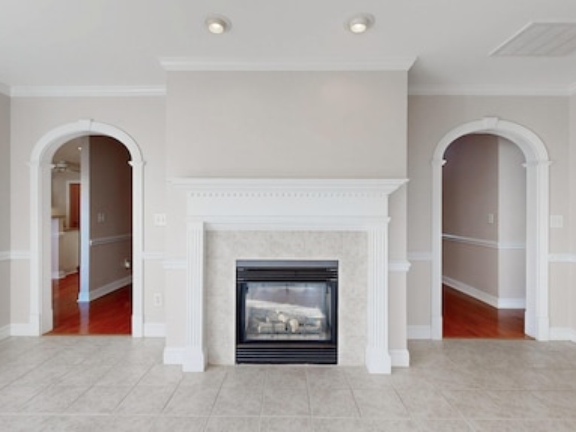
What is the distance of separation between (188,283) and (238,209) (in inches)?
29.0

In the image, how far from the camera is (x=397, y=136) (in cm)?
325

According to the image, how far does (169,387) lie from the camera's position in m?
2.86

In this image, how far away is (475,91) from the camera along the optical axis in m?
3.92

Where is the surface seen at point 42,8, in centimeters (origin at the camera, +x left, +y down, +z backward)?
(157, -133, -242)

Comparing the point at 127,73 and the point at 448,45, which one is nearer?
the point at 448,45

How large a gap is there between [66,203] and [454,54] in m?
8.22

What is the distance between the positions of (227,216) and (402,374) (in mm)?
1905

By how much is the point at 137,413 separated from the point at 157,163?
238cm

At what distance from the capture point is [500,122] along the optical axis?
395 cm

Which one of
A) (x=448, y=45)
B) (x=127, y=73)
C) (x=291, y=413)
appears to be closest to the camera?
(x=291, y=413)

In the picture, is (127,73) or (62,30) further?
(127,73)

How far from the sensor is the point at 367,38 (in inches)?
112

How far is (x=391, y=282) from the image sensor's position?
132 inches

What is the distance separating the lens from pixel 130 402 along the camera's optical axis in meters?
2.63

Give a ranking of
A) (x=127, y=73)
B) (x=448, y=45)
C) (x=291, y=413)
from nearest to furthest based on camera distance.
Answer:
1. (x=291, y=413)
2. (x=448, y=45)
3. (x=127, y=73)

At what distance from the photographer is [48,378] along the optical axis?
2981 millimetres

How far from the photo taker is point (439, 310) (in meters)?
3.98

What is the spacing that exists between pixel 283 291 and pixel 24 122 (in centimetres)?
322

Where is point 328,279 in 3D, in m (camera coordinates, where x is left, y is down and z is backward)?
(-0.34, 0.53, -3.28)

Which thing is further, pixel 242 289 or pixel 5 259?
pixel 5 259

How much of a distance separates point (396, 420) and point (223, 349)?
150 centimetres

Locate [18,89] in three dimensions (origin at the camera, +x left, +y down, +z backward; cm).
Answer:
(278, -131, -392)
